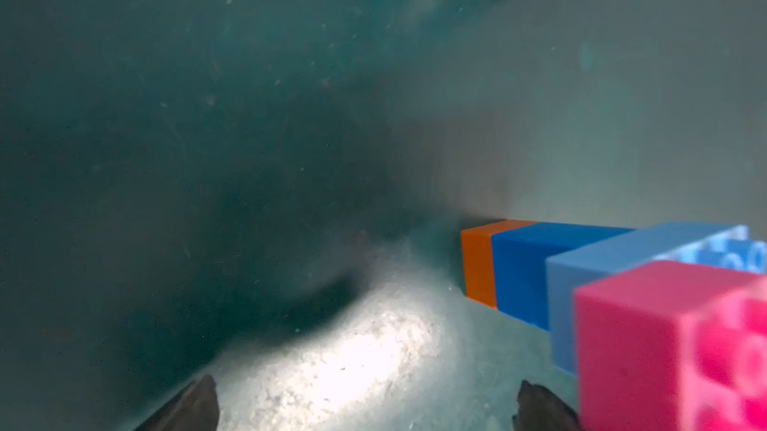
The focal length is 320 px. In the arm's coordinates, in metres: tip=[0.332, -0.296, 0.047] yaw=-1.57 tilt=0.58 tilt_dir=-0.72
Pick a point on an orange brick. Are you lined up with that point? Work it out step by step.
Orange brick: at (476, 236)
Spot straight below the gripper: (334, 357)
Error right in the picture ≈ 0.060 m
Error up in the picture ≈ 0.044 m
Picture right, in the arm's axes = (cos(yaw), sin(yaw)) = (cos(-1.57), sin(-1.57)) = (0.001, -1.000)
Picture up, in the arm's axes = (-sin(yaw), cos(yaw)) = (1.000, 0.001)
Move = error right · picture right + error up · picture up = 0.060 · (0.001, -1.000) + 0.044 · (1.000, 0.001) = (0.044, -0.060) m
Goal = tip + move = (0.332, -0.296) + (0.044, -0.060) = (0.376, -0.356) m
Distance to move = √(0.044² + (-0.060)²) = 0.074 m
Lined up (within 0.02 m)? 0.074 ≥ 0.02, so no
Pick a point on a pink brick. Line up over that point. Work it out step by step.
Pink brick: at (683, 332)
Spot straight below the gripper: (334, 357)
Error right in the picture ≈ 0.031 m
Error up in the picture ≈ 0.036 m
Picture right, in the arm's axes = (cos(yaw), sin(yaw)) = (cos(-1.57), sin(-1.57)) = (0.001, -1.000)
Picture up, in the arm's axes = (-sin(yaw), cos(yaw)) = (1.000, 0.001)
Move = error right · picture right + error up · picture up = 0.031 · (0.001, -1.000) + 0.036 · (1.000, 0.001) = (0.036, -0.031) m
Goal = tip + move = (0.332, -0.296) + (0.036, -0.031) = (0.368, -0.327) m
Distance to move = √(0.036² + (-0.031)²) = 0.048 m
Lined up before moving (within 0.02 m)? 0.048 ≥ 0.02, so no
